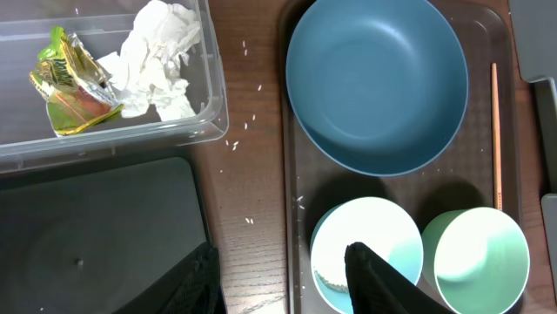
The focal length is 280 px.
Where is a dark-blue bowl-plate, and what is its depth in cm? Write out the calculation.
Location: (378, 71)
Edge pixels: (287, 88), (467, 88)
Span in pixels = 467 - 287 = 180 px
Real span: about 19.4 cm
Distance from the camera = focal length * real span / span in pixels = 280 * 19.4 / 180 = 30.2 cm
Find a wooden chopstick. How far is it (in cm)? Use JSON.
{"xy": [496, 123], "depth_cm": 35.8}
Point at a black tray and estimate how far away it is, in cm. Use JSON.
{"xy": [449, 186], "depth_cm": 34.9}
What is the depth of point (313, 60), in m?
0.317
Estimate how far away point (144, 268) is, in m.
0.286
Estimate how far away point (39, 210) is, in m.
0.272
